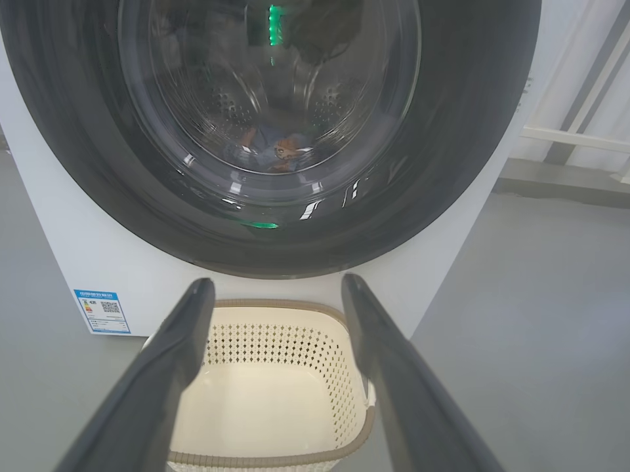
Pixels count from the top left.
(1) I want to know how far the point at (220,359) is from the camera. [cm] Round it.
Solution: 54
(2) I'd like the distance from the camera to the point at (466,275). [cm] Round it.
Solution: 86
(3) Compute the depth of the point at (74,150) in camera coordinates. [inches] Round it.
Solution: 12
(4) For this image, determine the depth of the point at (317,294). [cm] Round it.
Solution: 51
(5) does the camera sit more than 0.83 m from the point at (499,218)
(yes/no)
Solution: yes
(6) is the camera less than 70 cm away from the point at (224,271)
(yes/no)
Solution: yes
